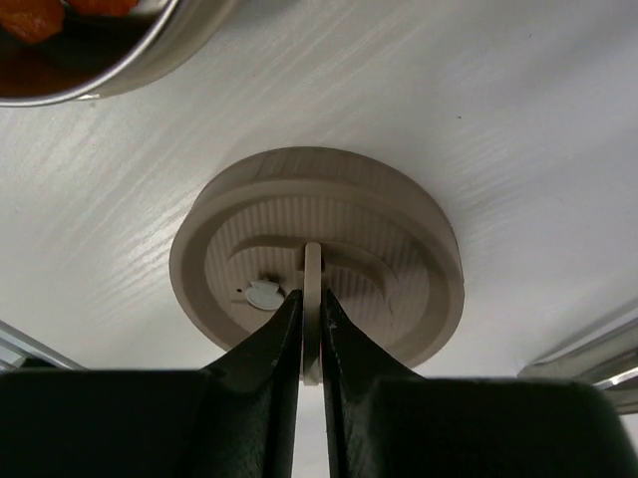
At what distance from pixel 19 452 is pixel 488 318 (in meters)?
0.173

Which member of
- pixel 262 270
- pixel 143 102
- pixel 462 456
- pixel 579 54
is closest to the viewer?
pixel 462 456

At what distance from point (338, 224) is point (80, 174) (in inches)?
4.03

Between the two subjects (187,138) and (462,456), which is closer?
(462,456)

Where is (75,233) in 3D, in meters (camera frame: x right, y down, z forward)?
(-0.108, -0.004, 0.172)

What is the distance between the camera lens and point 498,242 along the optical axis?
14.3 cm

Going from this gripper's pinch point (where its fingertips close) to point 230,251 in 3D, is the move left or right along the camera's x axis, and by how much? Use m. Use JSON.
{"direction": "left", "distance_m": 0.030}

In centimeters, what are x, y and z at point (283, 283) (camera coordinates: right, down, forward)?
(-1.4, 1.6, 15.1)

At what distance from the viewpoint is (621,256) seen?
140 millimetres

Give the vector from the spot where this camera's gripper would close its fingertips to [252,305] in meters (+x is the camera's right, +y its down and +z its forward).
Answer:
(-0.023, 0.006, 0.011)

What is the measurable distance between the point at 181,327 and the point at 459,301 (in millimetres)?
143

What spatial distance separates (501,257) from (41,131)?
0.576 feet

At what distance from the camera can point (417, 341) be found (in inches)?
6.13

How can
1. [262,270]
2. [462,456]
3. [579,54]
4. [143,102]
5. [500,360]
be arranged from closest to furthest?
1. [462,456]
2. [579,54]
3. [143,102]
4. [262,270]
5. [500,360]

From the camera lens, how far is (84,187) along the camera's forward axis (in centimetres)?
15.4

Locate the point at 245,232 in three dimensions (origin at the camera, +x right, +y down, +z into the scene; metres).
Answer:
(-0.026, -0.004, 0.140)

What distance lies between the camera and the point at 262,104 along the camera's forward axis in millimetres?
121

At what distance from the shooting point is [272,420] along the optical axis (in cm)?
6.3

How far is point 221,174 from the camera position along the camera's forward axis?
138mm

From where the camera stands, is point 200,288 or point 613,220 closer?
point 613,220

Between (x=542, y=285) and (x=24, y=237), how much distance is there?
0.227 metres

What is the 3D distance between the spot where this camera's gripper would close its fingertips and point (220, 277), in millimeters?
37

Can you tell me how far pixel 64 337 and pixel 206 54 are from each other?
0.673 ft

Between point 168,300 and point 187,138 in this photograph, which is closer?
point 187,138

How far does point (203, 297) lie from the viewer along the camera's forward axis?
0.535 feet

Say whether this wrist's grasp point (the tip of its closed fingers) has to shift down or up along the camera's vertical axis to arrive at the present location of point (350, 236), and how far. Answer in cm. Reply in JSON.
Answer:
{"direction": "up", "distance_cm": 2.2}

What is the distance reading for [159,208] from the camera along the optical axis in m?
0.155
